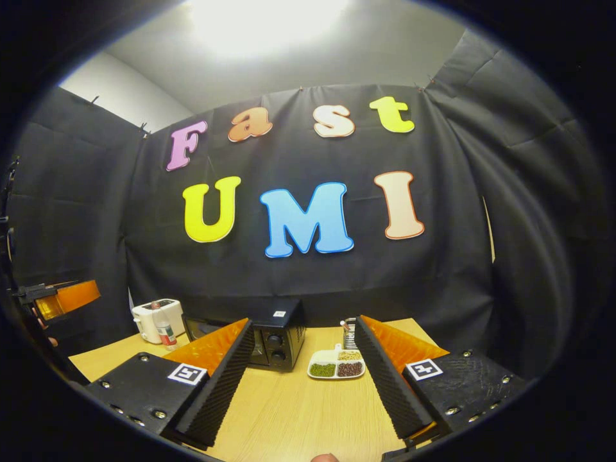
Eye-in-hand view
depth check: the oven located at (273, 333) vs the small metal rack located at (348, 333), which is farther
The small metal rack.
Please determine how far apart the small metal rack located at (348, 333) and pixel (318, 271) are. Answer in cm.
28.7 cm.
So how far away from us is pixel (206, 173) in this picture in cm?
86.2 cm.
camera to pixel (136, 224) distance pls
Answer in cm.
88.0 cm.
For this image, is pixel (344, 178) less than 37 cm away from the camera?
Nope.
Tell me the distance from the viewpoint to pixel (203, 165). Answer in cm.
87.0 cm.
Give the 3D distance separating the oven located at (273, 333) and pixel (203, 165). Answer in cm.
89.0 cm.
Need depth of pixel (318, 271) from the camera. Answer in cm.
75.5 cm.
